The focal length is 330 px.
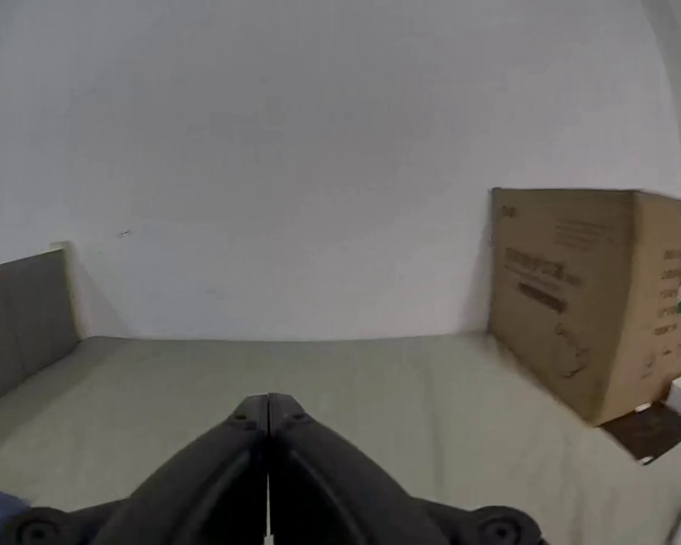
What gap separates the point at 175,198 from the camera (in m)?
0.951

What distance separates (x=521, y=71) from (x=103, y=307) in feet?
5.814

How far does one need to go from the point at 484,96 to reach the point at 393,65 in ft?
1.084

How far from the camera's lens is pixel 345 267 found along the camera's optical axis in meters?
1.052

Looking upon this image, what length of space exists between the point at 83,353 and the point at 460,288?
1.298 meters

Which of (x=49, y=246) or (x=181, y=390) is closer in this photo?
(x=181, y=390)

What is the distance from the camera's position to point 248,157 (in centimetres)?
95.2

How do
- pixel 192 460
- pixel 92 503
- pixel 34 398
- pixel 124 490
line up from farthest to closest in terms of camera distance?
pixel 34 398 > pixel 124 490 > pixel 92 503 > pixel 192 460

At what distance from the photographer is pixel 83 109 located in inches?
32.74

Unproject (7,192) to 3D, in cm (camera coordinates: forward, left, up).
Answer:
(83.3, 131.2, 32.7)

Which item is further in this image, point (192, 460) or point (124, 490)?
point (124, 490)

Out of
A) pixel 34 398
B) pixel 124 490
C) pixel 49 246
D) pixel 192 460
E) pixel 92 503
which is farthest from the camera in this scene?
pixel 49 246

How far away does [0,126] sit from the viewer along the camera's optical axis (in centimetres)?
75.9

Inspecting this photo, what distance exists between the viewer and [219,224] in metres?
0.983

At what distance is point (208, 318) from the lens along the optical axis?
1.041m

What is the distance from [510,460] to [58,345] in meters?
1.303

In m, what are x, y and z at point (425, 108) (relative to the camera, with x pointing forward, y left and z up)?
(0.977, -0.292, 0.515)

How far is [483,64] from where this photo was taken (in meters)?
0.959

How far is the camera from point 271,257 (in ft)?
3.353

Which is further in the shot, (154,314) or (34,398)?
(154,314)

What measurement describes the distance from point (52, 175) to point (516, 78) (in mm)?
1743

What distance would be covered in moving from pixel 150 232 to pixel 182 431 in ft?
2.232

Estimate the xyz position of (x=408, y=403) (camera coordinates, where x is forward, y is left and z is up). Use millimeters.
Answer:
(724, -164, -296)
